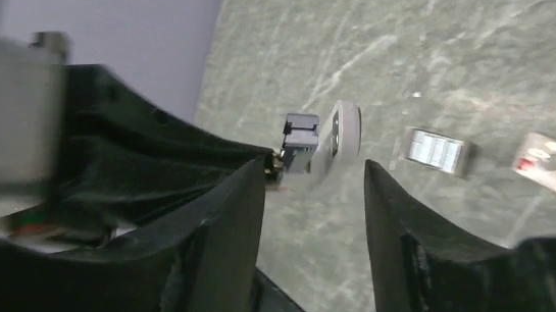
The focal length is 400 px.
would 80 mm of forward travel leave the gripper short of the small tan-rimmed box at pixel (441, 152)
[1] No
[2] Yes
[2] Yes

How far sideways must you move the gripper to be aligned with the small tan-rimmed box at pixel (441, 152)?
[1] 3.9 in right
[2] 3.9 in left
[1] 3.9 in right

